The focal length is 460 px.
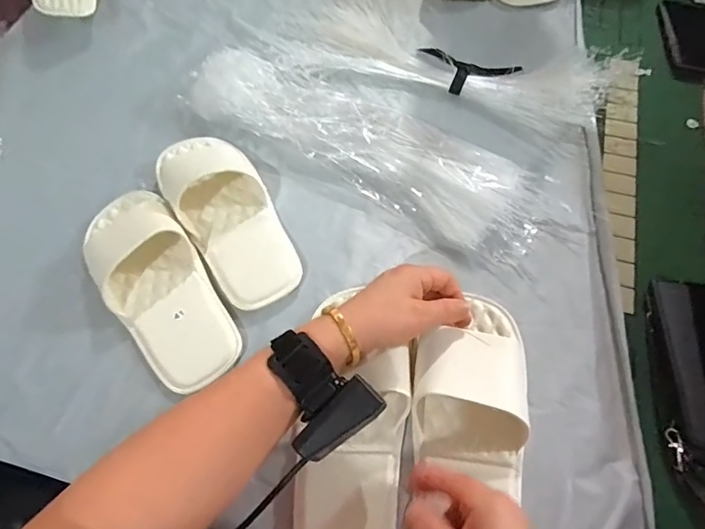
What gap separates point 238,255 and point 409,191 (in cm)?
20.2

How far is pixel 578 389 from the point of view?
41.3cm

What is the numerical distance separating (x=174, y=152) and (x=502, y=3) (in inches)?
21.24

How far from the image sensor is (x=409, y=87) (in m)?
0.62

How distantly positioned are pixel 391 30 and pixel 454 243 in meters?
0.37

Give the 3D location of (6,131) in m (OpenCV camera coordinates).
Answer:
(-0.448, -0.172, 0.632)

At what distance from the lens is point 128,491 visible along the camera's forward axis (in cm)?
28.8

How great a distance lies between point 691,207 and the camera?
1.626 ft

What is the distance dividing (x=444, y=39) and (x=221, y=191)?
0.40 meters

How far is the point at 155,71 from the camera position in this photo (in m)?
0.68

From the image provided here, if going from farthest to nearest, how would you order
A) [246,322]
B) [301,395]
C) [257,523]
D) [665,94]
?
[665,94] > [246,322] > [257,523] > [301,395]

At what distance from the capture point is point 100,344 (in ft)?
1.57

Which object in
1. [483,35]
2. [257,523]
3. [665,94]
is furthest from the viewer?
[483,35]

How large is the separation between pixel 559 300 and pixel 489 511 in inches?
9.49

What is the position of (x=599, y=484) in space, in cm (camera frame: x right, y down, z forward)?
(20.7, 18.4, 37.0)

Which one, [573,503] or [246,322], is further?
[246,322]

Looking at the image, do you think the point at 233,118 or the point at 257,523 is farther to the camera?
the point at 233,118

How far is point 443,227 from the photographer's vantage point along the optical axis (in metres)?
0.50

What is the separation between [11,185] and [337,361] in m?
0.49

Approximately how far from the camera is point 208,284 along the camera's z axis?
1.621ft

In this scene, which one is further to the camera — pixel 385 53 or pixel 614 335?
pixel 385 53

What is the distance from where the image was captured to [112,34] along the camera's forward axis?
0.74 m

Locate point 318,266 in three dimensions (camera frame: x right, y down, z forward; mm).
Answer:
(-35, 3, 498)
